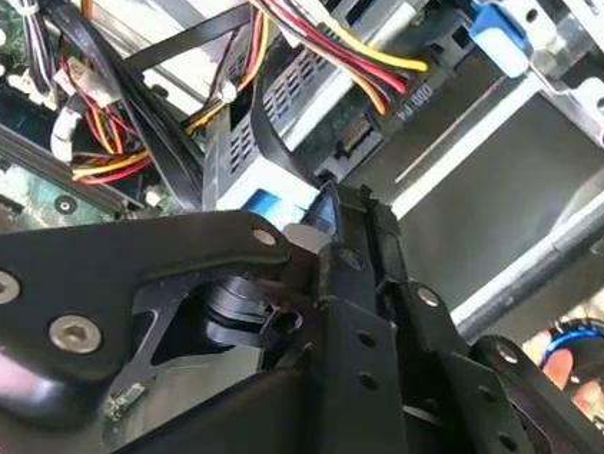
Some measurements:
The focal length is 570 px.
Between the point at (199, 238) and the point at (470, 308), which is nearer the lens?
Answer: the point at (199, 238)
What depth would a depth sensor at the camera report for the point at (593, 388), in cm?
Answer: 41.4 centimetres
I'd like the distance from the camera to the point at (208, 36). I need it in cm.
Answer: 24.8 centimetres
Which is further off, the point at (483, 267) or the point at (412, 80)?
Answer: the point at (483, 267)
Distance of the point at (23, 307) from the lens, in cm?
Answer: 7.0 centimetres
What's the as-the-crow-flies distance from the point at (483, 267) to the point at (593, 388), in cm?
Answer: 26.6 centimetres
